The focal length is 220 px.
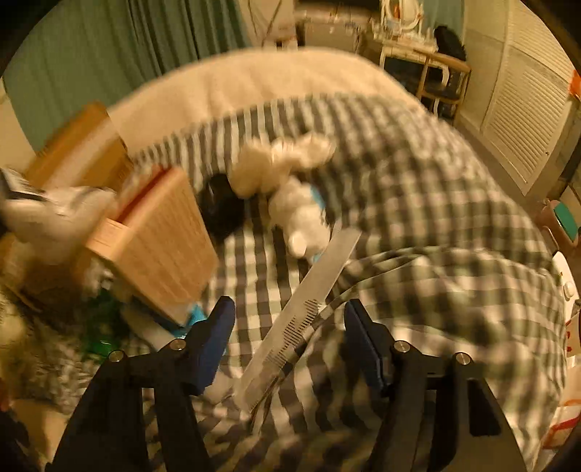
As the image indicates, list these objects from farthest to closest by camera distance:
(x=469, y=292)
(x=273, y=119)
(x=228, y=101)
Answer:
(x=228, y=101) > (x=273, y=119) > (x=469, y=292)

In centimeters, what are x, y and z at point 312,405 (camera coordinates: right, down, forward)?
(1.2, 8.8, 9.9)

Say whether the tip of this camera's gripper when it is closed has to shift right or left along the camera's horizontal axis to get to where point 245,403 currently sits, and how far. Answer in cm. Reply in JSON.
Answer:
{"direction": "left", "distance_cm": 3.2}

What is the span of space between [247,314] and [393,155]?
0.173 m

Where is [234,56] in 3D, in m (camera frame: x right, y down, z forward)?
(-0.130, -0.435, 0.375)

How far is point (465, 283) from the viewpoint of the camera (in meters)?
0.101

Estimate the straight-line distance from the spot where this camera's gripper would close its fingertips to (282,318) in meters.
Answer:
0.037

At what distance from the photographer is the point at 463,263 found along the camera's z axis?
0.111 m

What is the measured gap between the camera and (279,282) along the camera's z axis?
0.600ft

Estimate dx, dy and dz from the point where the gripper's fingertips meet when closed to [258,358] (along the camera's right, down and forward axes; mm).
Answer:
(-24, 47, 18)

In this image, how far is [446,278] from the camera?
0.353 ft

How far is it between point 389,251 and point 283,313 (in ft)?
0.293

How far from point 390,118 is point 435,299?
0.169 meters

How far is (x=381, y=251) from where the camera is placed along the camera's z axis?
15.2 cm

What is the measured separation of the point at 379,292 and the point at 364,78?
1.519 ft

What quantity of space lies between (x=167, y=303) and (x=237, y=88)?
36.3cm

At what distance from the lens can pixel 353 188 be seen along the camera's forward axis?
7.27 inches

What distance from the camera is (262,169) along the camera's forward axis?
173 millimetres

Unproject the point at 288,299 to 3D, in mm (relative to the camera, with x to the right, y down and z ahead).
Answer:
(-1, 44, 174)

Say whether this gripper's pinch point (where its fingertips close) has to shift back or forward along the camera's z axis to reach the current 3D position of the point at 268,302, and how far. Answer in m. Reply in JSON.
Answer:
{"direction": "forward", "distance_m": 0.044}

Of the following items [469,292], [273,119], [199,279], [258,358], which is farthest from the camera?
[273,119]

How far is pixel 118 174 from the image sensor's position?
25.7 cm

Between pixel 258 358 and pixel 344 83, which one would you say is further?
pixel 344 83

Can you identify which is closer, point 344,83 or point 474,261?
point 474,261

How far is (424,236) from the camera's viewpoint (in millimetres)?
138

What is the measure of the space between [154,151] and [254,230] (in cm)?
23.1
